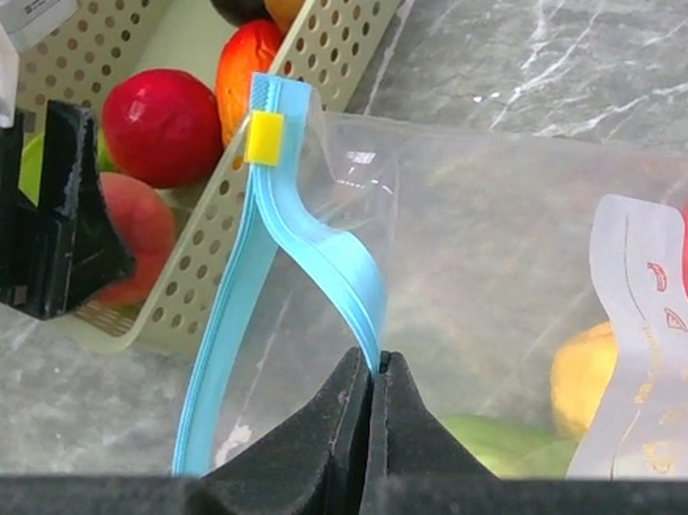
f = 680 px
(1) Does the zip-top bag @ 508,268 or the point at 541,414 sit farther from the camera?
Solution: The zip-top bag @ 508,268
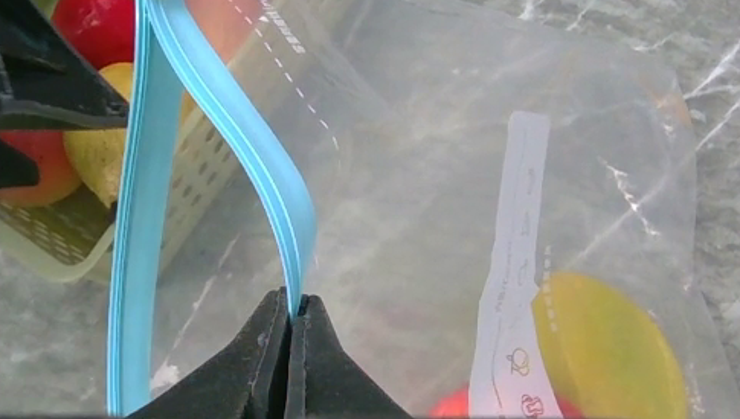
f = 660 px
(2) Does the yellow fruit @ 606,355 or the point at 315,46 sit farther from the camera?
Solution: The point at 315,46
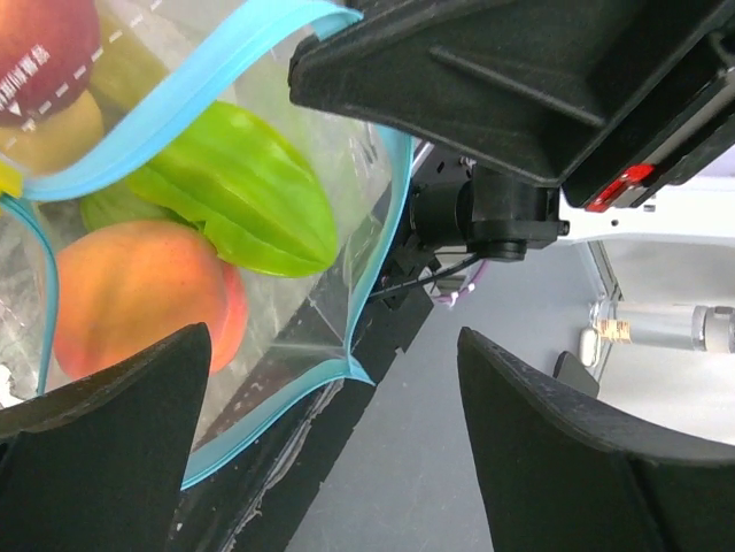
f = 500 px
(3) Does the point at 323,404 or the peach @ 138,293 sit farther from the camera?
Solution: The point at 323,404
